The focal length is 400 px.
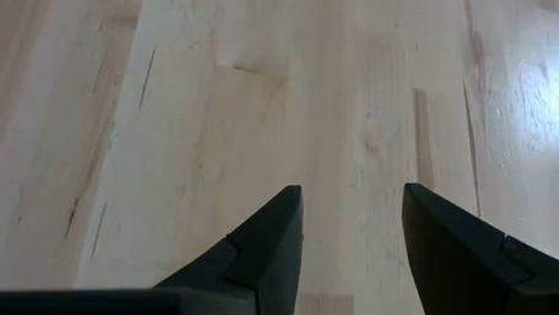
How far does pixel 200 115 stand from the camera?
22.8cm

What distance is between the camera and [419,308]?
0.22 meters

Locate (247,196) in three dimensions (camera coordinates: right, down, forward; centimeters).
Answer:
(-1.7, 2.1, 22.0)

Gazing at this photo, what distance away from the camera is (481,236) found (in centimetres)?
7.4

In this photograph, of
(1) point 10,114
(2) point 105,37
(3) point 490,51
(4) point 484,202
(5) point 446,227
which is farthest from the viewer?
(3) point 490,51

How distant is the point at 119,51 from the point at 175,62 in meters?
0.03

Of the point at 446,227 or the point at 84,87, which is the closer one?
the point at 446,227

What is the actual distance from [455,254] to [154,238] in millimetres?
159

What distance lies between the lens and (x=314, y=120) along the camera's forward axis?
243 mm

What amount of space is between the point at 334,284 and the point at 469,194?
111mm

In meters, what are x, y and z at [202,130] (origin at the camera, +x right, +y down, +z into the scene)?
(-0.041, -0.015, 0.226)

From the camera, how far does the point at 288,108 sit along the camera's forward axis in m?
0.24

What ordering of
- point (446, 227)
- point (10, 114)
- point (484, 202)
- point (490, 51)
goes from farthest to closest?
point (490, 51) → point (484, 202) → point (10, 114) → point (446, 227)

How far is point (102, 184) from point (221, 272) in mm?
160

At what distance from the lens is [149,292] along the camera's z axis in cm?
3.9

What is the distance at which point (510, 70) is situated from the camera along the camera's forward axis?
299 mm

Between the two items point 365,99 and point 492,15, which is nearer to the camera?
point 365,99

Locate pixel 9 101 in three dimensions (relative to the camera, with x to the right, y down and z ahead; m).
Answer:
(-0.129, -0.028, 0.207)

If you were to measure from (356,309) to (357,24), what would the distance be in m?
0.18

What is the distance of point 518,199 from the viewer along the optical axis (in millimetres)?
262

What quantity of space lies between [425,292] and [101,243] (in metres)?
0.15

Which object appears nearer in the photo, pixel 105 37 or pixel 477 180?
pixel 105 37

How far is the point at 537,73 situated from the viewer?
12.01 inches
